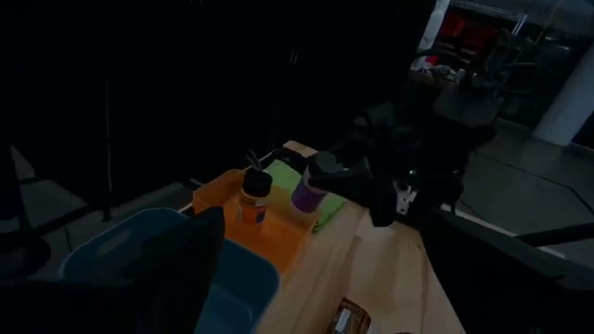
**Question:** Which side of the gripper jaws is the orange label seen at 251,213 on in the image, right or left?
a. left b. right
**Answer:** a.

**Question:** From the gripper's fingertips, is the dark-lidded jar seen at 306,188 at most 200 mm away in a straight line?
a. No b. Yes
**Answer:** a.

